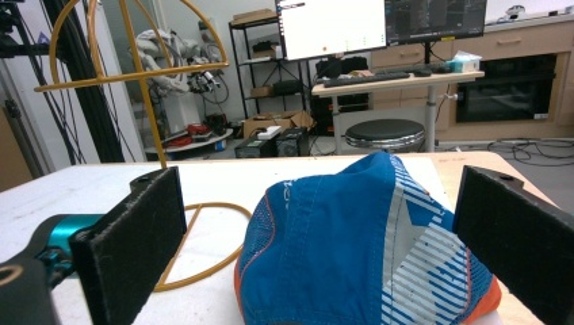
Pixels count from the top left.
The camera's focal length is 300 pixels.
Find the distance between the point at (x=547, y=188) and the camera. 153.2 centimetres
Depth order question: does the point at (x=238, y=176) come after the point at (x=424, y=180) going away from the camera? Yes
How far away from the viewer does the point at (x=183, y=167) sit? 58.0 centimetres
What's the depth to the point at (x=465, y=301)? 15.0 centimetres
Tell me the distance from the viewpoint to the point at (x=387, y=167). 17.4 centimetres
